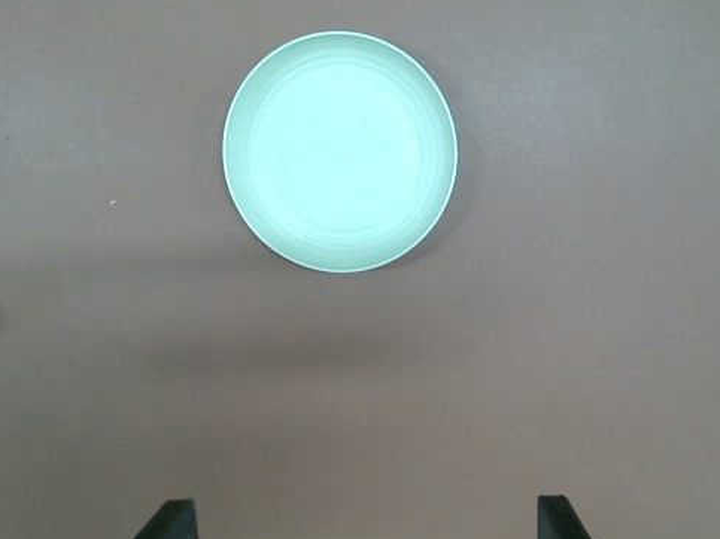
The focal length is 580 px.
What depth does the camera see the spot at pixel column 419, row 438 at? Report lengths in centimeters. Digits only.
62.5

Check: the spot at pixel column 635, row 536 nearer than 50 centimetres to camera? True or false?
False

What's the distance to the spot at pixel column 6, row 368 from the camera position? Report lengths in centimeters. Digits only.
65.9

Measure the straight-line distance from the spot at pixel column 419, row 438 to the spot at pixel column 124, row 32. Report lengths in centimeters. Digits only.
50.9

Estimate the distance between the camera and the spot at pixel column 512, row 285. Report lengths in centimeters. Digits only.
58.5

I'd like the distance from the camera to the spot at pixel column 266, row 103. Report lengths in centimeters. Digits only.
57.0

